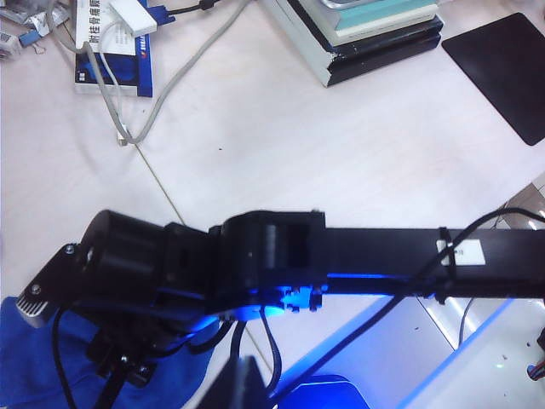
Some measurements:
For point x=112, y=55 versus the black mat at x=502, y=69, the deeper object is the black mat at x=502, y=69.
The z-distance from the camera to the rag at x=34, y=359 is 37.5 centimetres.
Point x=447, y=117 is at a depth of 71.1 centimetres.
The distance of the rag at x=34, y=359 from the black mat at x=502, y=69 is about 93.3 centimetres.
